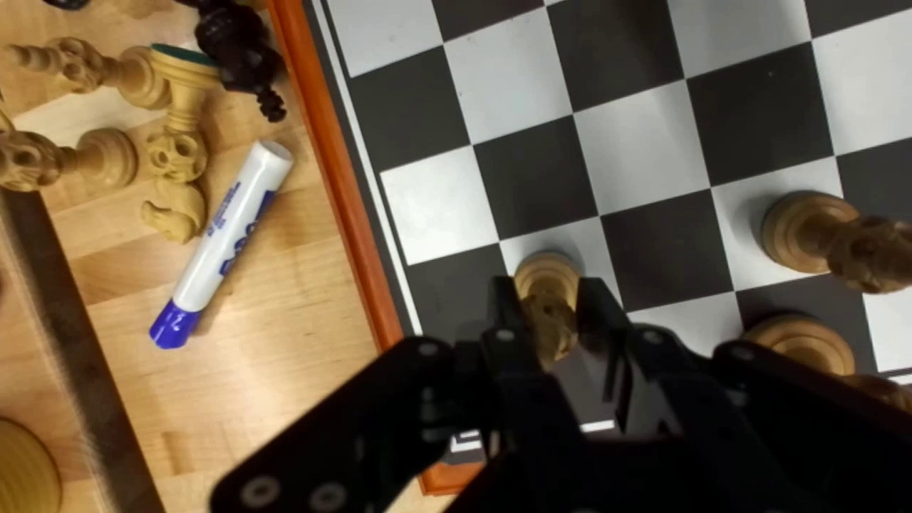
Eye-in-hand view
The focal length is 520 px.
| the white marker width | 1.7 cm. |
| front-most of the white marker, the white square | The white square. |
